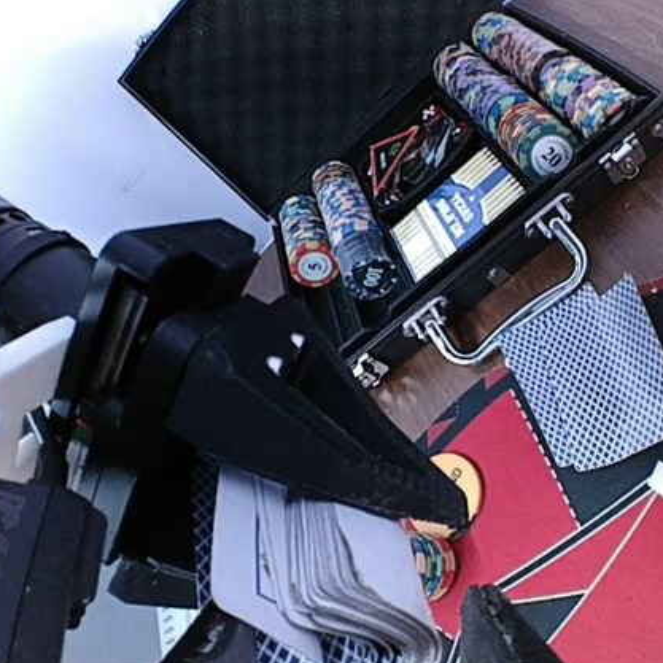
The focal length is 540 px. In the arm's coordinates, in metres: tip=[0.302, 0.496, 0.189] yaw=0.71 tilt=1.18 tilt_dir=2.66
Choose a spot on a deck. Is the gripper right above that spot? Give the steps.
Deck: pixel (341, 582)
Going straight down, the gripper lands at: (356, 613)
Gap right in the picture ≈ 0.000 m
Gap up in the picture ≈ 0.006 m
Picture right, in the arm's axes = (cos(yaw), sin(yaw)) = (cos(0.71), sin(0.71)) = (0.758, 0.652)
Picture up, in the arm's axes = (-sin(yaw), cos(yaw)) = (-0.652, 0.758)
Move = gap right × picture right + gap up × picture up = 0.000 × (0.758, 0.652) + 0.006 × (-0.652, 0.758) = (-0.004, 0.005) m
Target = tip + move = (0.302, 0.496) + (-0.004, 0.005) = (0.298, 0.501) m
Distance to move = √((-0.004)² + 0.005²) = 0.006 m
Lined up (within 0.02 m)? 0.006 < 0.02, so yes
